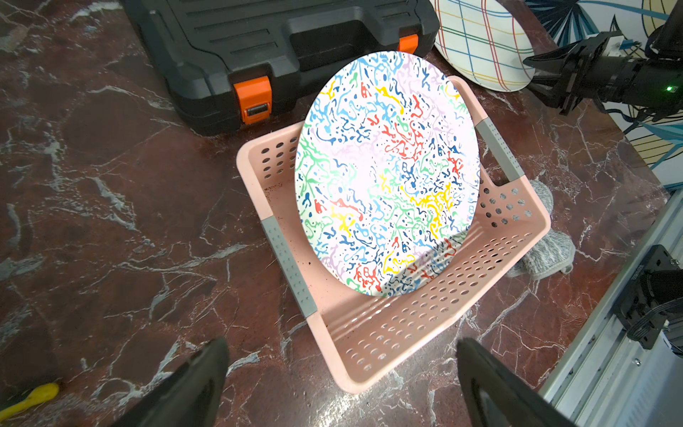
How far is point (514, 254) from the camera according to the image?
259 millimetres

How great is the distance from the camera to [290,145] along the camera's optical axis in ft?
0.79

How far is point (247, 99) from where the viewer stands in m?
0.25

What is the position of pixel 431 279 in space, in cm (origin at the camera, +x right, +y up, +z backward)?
(11.7, -8.1, -30.9)

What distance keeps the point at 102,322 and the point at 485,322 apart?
0.42 m

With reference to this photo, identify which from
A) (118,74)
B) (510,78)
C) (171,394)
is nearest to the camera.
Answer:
(171,394)

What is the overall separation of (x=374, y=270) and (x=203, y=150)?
0.780 ft

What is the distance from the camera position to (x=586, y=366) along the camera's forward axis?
339mm

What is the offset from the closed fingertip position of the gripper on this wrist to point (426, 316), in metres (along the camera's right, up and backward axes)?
(0.084, -0.045, -0.139)

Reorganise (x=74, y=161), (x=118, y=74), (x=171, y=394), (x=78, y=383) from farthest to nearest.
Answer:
(x=118, y=74) > (x=74, y=161) > (x=78, y=383) > (x=171, y=394)

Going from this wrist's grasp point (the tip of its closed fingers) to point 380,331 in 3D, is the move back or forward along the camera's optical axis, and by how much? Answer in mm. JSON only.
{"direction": "forward", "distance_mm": 148}

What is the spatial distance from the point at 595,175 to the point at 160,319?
28.90 inches

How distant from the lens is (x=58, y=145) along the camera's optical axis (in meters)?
0.24

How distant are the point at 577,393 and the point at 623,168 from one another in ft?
1.50

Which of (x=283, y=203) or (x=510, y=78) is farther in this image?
(x=510, y=78)

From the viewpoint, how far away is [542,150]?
448mm

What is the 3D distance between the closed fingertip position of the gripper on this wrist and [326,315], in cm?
17.9

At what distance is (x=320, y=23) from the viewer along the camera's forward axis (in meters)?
0.28

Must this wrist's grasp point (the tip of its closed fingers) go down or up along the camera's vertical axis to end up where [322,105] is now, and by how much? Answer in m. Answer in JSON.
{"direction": "up", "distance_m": 0.146}

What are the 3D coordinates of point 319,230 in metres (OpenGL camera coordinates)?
(-0.021, -0.017, -0.241)

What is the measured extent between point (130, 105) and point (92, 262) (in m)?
0.16

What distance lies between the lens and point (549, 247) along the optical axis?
1.016 ft

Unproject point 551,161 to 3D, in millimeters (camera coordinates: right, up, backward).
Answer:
(394, 90, -446)

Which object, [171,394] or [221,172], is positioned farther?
[221,172]

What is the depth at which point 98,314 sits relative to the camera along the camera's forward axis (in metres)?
0.21

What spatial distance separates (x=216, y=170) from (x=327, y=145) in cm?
13.7

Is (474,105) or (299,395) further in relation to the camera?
(474,105)
